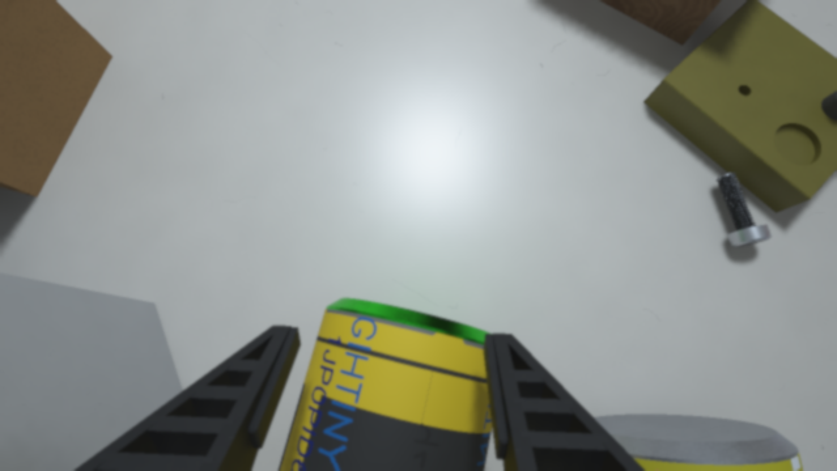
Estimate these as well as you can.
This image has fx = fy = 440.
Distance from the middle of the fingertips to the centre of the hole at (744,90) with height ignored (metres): 0.195 m
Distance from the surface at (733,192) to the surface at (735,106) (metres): 0.040 m
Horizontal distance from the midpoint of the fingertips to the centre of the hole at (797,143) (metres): 0.196 m
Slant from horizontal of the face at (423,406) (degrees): 13°
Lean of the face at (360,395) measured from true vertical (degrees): 71°
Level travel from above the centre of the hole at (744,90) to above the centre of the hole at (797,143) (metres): 0.033 m
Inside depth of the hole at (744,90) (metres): 0.004 m
